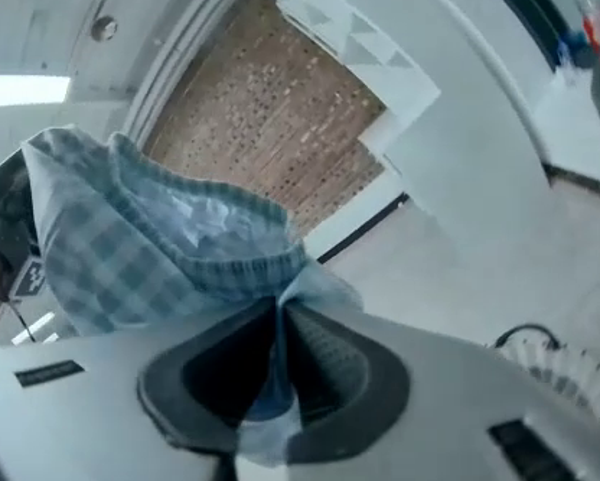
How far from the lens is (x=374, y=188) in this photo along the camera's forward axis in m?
1.970

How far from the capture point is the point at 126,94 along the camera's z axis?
150.1 centimetres

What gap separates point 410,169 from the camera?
831 mm

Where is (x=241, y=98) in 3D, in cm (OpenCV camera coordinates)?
(-54.7, -133.3, 171.8)

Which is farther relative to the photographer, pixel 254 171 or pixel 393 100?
pixel 254 171

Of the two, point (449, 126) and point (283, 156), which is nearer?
point (449, 126)

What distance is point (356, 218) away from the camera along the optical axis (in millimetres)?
2135

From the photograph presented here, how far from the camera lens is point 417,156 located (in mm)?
799

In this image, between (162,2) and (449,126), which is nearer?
(449,126)

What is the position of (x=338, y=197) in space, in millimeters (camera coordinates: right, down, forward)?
(379, -414, 2085)

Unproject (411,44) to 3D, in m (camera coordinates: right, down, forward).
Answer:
(0.464, -0.720, 0.579)

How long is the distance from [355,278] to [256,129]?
1.619 meters

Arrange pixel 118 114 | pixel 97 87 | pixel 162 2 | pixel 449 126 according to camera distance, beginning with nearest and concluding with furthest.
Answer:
pixel 449 126 → pixel 162 2 → pixel 97 87 → pixel 118 114

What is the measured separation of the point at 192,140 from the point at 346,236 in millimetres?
1953

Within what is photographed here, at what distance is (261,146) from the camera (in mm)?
1937

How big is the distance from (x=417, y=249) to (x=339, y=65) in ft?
5.250

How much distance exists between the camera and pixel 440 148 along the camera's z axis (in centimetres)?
76.5

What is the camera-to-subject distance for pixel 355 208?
6.873 ft

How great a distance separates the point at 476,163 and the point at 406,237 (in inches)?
35.13

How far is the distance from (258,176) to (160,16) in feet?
6.263

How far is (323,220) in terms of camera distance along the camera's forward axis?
2229 mm

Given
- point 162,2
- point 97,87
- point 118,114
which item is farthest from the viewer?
point 118,114

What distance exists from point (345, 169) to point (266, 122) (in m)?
0.883
